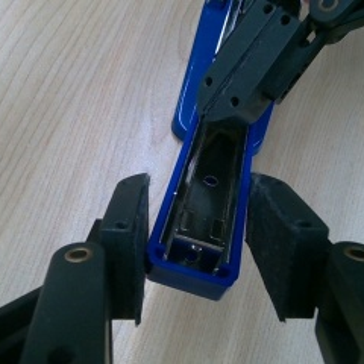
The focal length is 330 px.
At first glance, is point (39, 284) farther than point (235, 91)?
Yes

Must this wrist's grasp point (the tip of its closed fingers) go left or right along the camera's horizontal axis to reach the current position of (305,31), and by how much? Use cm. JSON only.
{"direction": "right", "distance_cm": 3.4}

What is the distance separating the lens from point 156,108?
0.607 feet

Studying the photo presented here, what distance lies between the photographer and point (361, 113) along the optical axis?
0.191 m

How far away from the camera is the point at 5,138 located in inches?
6.88

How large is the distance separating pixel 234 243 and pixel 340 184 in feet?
0.393

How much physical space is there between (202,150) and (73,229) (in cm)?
9.4

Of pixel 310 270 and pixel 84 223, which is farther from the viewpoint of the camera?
pixel 84 223

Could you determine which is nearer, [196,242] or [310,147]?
[196,242]

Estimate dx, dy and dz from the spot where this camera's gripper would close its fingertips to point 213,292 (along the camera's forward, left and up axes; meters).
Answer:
(-0.034, -0.004, -0.019)

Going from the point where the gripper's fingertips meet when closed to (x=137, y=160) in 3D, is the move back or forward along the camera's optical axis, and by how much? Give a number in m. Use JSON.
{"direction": "forward", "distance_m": 0.061}

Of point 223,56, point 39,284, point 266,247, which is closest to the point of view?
point 266,247

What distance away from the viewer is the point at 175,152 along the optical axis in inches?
6.99

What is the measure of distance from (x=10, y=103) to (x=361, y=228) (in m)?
0.201

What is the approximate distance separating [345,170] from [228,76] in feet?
0.349

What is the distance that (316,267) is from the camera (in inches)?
2.88

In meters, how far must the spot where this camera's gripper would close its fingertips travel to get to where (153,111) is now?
0.087

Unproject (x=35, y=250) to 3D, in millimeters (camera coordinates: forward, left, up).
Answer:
(158, 72, -34)

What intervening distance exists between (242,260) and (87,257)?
110 millimetres

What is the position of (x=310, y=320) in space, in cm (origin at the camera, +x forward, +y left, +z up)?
(15.6, -5.9, -6.5)

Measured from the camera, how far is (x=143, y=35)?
0.200 meters

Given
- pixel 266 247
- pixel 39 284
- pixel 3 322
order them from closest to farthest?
pixel 3 322 < pixel 266 247 < pixel 39 284

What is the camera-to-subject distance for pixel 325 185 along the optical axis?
0.177 meters

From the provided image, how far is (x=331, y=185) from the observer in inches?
6.97

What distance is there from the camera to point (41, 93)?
18.4cm

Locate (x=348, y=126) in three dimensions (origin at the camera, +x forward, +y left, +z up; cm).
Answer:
(18.8, -9.2, 3.1)

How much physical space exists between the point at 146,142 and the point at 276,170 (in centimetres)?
7.2
